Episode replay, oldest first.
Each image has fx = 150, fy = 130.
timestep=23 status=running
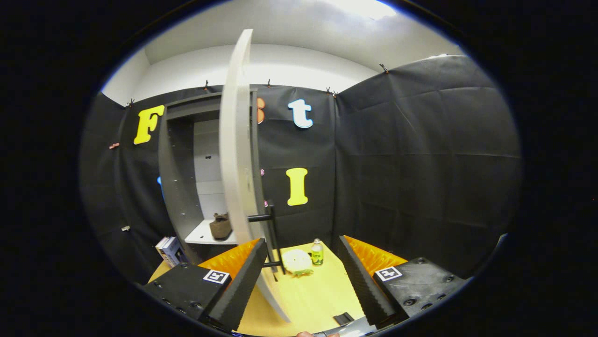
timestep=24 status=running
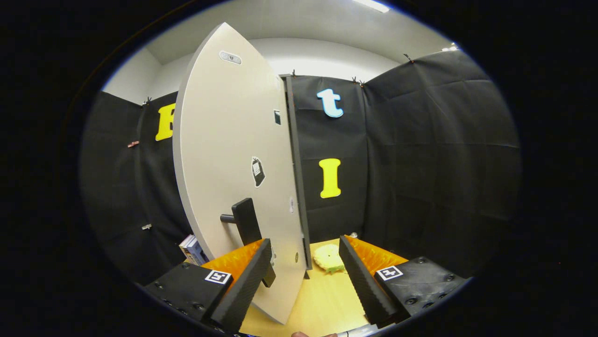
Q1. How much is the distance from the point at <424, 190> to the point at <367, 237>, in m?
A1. 0.686

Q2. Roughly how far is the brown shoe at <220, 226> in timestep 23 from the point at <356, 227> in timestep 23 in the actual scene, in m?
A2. 0.905

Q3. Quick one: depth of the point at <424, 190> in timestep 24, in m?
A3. 0.657

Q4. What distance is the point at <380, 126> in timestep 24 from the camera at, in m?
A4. 0.929

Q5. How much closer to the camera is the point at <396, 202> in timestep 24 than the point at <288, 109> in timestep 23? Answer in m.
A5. 0.156

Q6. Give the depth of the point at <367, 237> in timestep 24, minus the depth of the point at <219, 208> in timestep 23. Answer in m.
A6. 0.401

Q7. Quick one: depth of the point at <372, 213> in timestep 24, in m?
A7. 1.053

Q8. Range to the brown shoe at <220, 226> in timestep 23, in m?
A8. 0.504

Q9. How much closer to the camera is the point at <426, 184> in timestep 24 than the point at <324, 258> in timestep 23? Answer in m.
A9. 0.131

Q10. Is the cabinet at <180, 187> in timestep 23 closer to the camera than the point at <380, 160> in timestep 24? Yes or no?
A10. Yes

